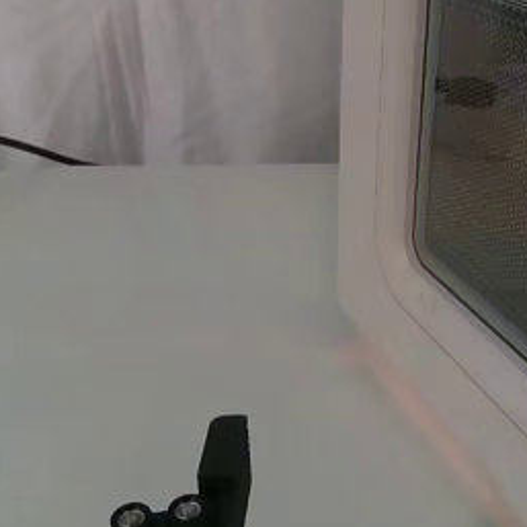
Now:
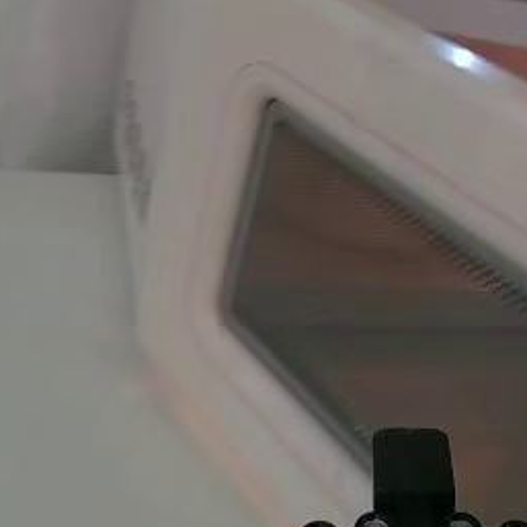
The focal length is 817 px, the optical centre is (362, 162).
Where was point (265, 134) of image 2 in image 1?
[434, 6]
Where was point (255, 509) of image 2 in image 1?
[467, 492]
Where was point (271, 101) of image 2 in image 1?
out of view
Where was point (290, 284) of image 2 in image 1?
[480, 190]
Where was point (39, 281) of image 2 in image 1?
[249, 257]
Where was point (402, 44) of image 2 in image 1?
out of view
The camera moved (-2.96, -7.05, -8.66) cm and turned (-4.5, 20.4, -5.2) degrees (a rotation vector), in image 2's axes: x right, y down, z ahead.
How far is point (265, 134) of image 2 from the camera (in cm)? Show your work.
Match in image 1: (434, 6)
Lens distortion: small
Without the rotation = (434, 6) rotated by (4.5, -20.4, 5.2) degrees = (154, -74)
Parallax in y = -74 - 134 = -208 px
Pixels from centre = -74 - 162 = -236 px
Depth = (focal length × move down - pixels from centre × move ahead) / parallax = (817 × (-7.05) - (-236) × (-8.66)) / (-208) = (-5759.85 - 2043.76) / (-208) = -7803.61 / (-208) = 37.5 cm
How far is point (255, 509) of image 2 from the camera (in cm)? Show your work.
Match in image 1: (467, 492)
Lens distortion: small
Without the rotation = (467, 492) rotated by (4.5, -20.4, 5.2) degrees = (146, 421)
Parallax in x = 146 - 255 = -109 px
Pixels from centre = 146 - 362 = -216 px
Depth = (focal length × move right - pixels from centre × move ahead) / parallax = (817 × (-2.96) - (-216) × (-8.66)) / (-109) = (-2418.32 - 1870.56) / (-109) = -4288.88 / (-109) = 39.3 cm
